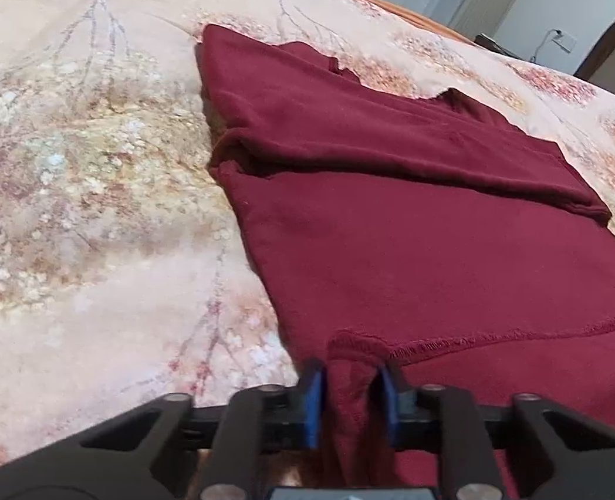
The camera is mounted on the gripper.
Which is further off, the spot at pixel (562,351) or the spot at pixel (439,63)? spot at pixel (439,63)
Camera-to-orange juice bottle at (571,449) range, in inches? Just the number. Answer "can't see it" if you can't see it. can't see it
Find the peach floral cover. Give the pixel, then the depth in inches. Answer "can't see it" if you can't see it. (24,185), 6.5in
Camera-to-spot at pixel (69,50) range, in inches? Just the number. 9.9
